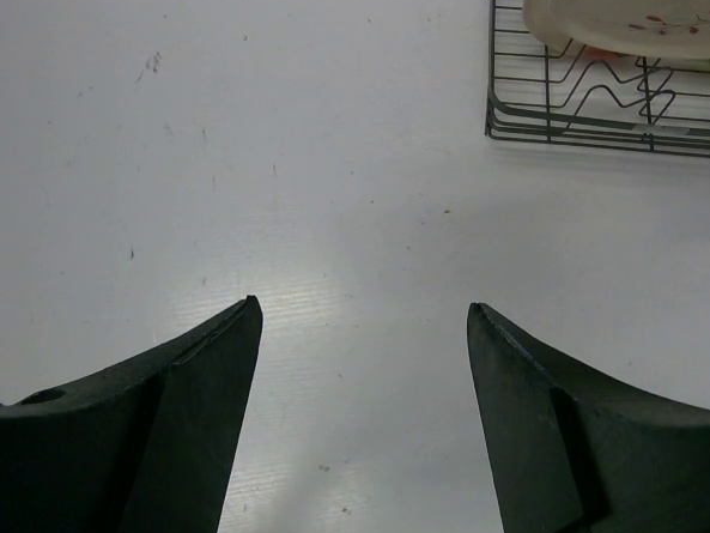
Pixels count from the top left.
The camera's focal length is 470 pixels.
**Question:** In the approach direction, what's the distance between the fingertips and the plate at pixel [659, 11], in cm?
**Answer:** 30.8

**Question:** Is the plate at pixel [659, 11] sitting left or right of the fingertips?
**Answer:** right

